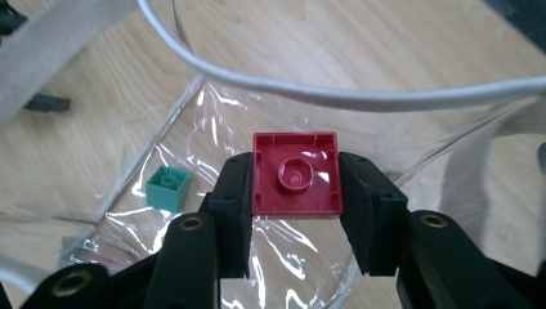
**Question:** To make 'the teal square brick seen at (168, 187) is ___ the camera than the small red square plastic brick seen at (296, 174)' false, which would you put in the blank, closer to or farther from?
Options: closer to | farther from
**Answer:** closer to

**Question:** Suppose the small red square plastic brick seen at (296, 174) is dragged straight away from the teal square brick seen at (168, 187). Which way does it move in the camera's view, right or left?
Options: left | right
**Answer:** right

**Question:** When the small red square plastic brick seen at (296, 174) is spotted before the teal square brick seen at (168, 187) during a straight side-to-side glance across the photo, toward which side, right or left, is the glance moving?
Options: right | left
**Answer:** left

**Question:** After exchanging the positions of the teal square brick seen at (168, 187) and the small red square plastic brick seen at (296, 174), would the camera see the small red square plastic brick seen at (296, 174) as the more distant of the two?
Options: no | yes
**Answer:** yes

